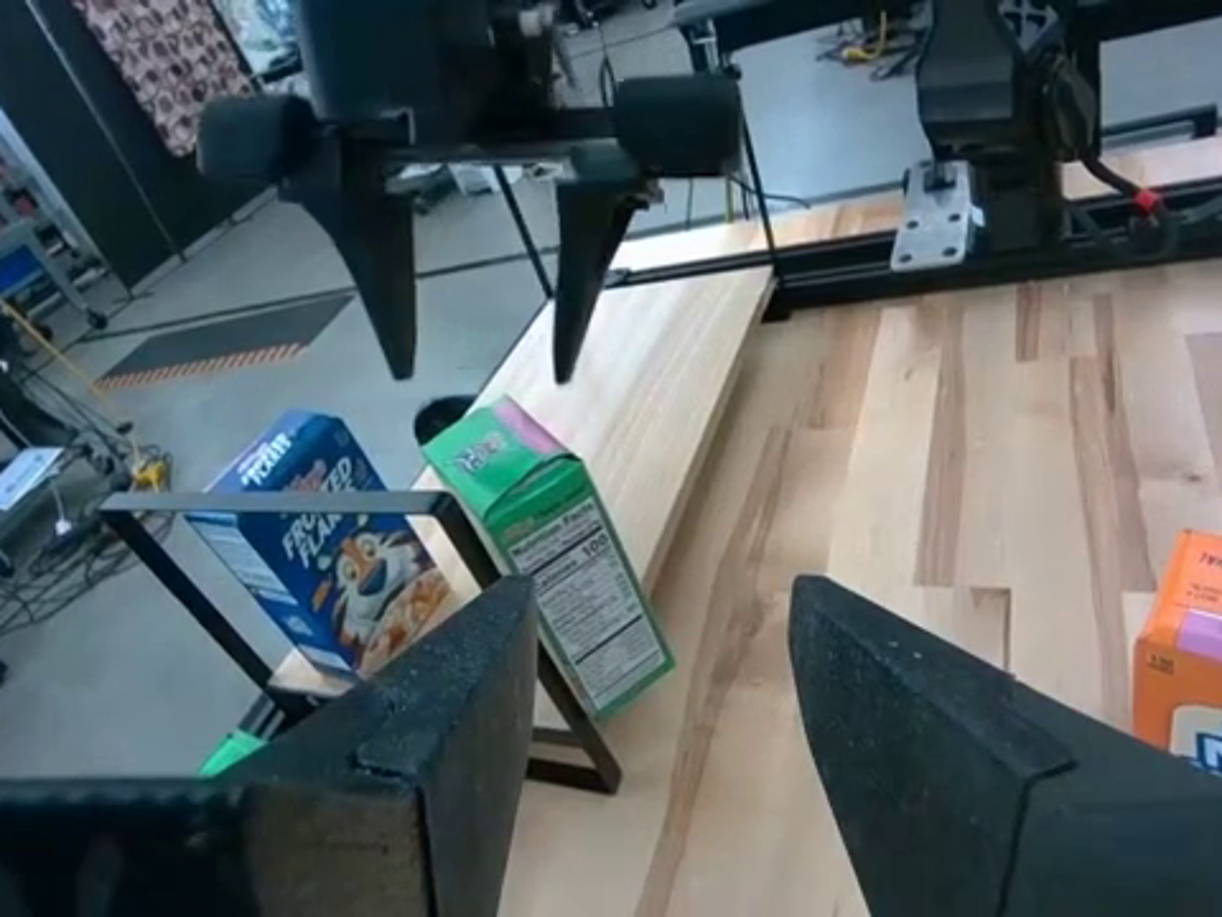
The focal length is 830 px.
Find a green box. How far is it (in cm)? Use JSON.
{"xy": [512, 472], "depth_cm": 29.2}
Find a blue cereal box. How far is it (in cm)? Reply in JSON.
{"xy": [342, 576], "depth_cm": 39.1}
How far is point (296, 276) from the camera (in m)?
4.266
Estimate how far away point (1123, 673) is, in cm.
33.1
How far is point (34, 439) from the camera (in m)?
3.126
